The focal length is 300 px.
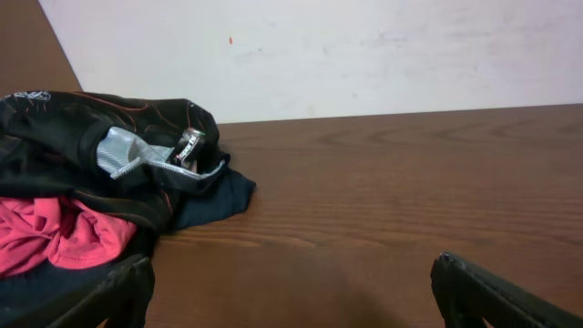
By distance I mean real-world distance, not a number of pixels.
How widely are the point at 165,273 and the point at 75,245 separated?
90mm

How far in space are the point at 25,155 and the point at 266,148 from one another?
1.085 ft

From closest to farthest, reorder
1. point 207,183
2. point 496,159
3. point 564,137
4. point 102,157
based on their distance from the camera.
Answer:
point 102,157 → point 207,183 → point 496,159 → point 564,137

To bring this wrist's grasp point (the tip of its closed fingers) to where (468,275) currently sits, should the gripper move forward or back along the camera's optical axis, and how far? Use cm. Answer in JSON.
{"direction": "back", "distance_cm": 1.8}

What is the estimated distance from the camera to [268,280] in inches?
11.51

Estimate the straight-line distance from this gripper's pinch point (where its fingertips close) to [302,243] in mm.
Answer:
240

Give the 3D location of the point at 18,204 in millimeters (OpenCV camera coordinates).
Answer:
(-262, 38, 278)

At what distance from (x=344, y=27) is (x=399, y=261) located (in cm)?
41.5

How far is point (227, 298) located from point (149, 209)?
0.127 meters

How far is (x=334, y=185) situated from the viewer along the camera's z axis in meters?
0.415

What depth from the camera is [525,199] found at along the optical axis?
1.141 feet

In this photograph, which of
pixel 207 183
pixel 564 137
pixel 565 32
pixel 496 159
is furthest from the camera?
pixel 565 32

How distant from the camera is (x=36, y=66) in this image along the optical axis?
1.781 ft

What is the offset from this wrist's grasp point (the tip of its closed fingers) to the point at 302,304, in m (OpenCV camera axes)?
(0.009, 0.093, 0.170)

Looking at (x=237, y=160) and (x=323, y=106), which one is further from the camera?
(x=323, y=106)

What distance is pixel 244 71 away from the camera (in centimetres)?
58.5

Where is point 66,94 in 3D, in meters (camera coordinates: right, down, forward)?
(-0.264, -0.081, 0.338)

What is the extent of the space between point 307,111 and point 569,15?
465 millimetres

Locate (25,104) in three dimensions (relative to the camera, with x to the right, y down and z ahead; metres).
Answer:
(-0.271, -0.061, 0.296)

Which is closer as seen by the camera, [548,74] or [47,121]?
[47,121]

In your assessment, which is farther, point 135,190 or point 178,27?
point 178,27

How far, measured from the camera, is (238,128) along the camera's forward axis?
0.624 m

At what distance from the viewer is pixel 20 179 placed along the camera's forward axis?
0.259 meters

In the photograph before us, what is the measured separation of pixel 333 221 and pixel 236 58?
1.268 feet

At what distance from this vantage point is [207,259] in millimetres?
324

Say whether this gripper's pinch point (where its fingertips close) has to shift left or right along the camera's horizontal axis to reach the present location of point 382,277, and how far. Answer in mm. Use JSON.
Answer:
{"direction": "right", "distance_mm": 85}

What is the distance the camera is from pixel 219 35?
55.5 centimetres
